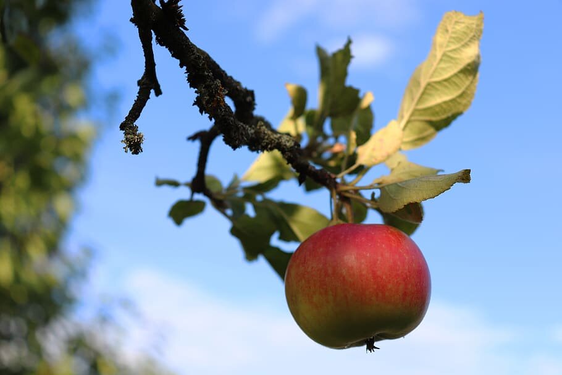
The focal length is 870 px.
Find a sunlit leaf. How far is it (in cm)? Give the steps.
Location: (442, 80)
Edge pixels: (409, 149), (480, 13)
Size in pixels = √((480 − 409)² + (149 − 13)²) = 153 px
Actual size ≈ 9.1 cm
Distance from the camera = focal length × actual size / size in pixels = 870 × 9.1 / 153 = 51.7 cm
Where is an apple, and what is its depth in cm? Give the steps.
Location: (357, 285)
Edge pixels: (285, 290), (430, 280)
Size in pixels = √((430 − 285)² + (290 − 280)²) = 145 px
Actual size ≈ 7.1 cm
Distance from the camera = focal length × actual size / size in pixels = 870 × 7.1 / 145 = 42.6 cm
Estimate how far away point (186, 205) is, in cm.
55.7
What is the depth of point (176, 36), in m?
0.374
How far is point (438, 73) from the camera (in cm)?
51.7
